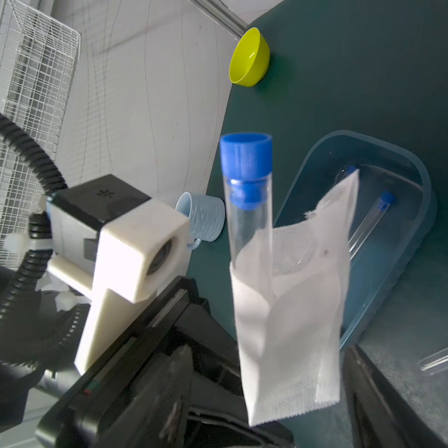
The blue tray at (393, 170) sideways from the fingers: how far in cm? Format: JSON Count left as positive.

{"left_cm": -15.6}

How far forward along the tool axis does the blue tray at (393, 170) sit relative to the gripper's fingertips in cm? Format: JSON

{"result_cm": 23.6}

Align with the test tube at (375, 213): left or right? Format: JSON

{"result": "right"}

